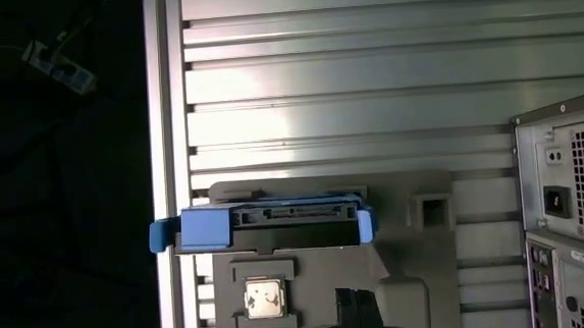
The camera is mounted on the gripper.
breadth of the processor chip: 3cm.
the processor chip observed depth: 35cm.
